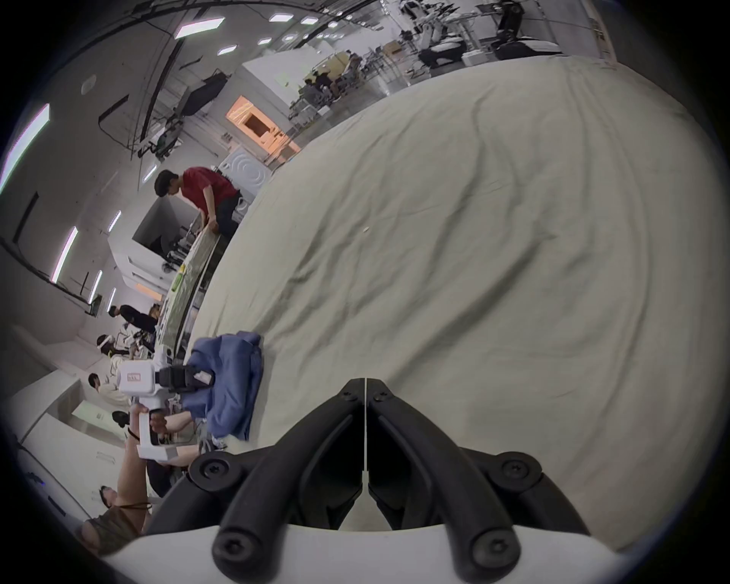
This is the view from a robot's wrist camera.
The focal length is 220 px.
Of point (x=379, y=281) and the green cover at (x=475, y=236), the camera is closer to the green cover at (x=475, y=236).
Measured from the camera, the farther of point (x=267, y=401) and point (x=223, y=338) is point (x=223, y=338).
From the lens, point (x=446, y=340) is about 7 in away.
